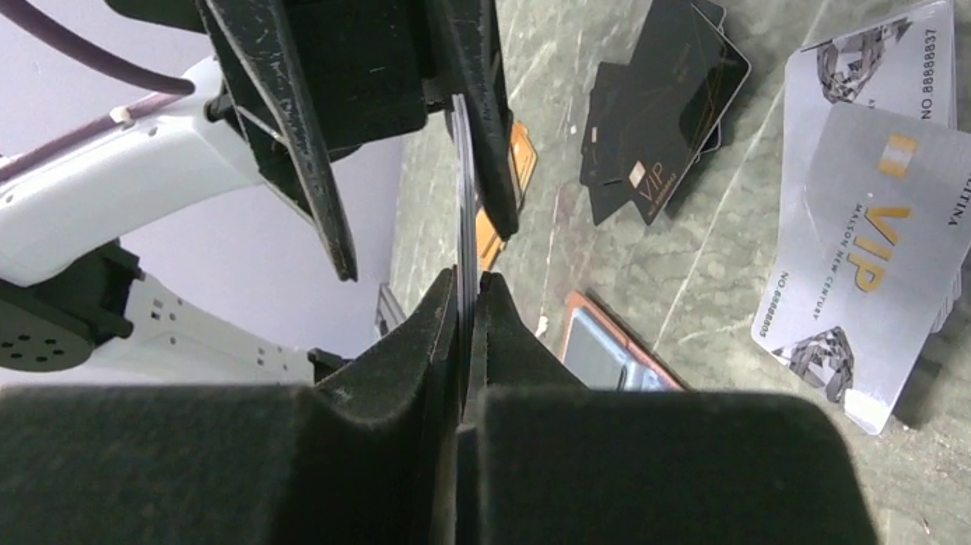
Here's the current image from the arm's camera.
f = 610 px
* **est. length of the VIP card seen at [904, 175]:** 85mm
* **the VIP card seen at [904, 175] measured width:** 52mm
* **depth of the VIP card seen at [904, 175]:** 165mm
